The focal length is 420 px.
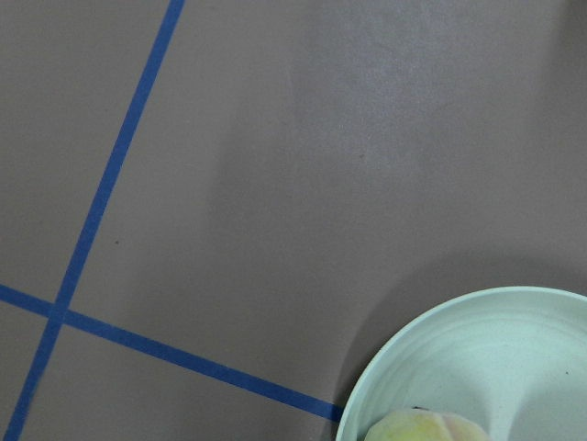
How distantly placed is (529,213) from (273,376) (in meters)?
0.200

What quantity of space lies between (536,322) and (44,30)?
0.383 meters

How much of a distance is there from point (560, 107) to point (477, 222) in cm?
9.9

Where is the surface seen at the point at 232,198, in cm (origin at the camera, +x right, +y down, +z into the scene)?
(-4.1, -1.4, 28.6)

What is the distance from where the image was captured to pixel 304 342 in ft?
0.907

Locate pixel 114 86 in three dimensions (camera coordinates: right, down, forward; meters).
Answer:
(-0.125, -0.092, 0.293)

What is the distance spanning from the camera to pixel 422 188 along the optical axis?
28.4 centimetres

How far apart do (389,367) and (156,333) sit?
0.151 metres

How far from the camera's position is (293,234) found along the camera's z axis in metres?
0.283

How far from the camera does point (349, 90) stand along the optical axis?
29.0 cm

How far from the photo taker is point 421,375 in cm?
26.2

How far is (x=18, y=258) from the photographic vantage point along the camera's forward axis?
284 mm

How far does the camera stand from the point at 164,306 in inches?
11.03

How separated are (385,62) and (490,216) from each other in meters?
0.126

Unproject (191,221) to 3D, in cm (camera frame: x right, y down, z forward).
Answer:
(-6.9, 0.2, 28.5)

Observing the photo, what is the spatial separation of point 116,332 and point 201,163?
4.93 inches

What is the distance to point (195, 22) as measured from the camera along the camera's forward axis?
296mm

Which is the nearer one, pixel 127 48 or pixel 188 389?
pixel 188 389

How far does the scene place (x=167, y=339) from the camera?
278 millimetres
